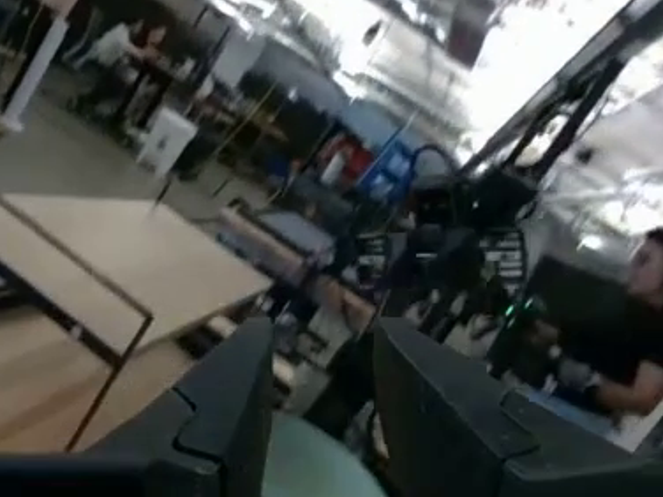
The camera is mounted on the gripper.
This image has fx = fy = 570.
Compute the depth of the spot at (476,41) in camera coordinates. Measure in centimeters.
457.4 centimeters.
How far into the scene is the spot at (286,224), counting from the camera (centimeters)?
220.9 centimeters.
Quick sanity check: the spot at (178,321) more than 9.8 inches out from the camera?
Yes.
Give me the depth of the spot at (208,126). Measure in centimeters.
487.6 centimeters.
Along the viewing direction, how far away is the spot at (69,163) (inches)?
155.9 inches.
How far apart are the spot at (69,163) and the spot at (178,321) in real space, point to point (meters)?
3.979 meters.
